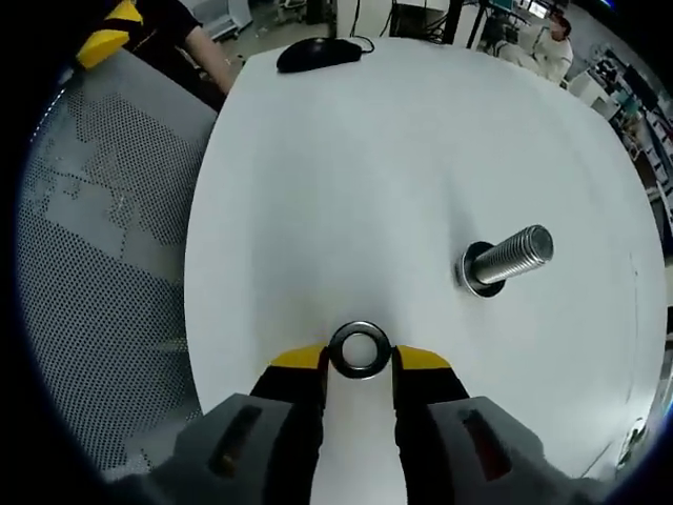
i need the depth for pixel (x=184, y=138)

166 millimeters.

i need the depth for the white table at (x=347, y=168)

161 millimeters.

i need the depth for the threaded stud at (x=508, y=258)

87 millimeters.

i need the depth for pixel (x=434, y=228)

145 millimeters.

